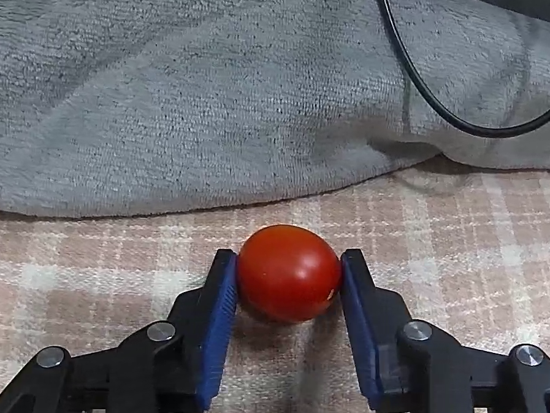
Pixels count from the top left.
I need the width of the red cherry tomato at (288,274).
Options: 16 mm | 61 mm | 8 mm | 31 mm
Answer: 31 mm
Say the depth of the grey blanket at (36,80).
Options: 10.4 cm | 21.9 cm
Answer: 10.4 cm
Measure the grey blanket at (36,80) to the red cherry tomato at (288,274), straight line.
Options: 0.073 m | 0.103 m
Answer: 0.103 m
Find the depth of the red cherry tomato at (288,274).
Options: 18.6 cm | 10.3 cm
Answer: 10.3 cm
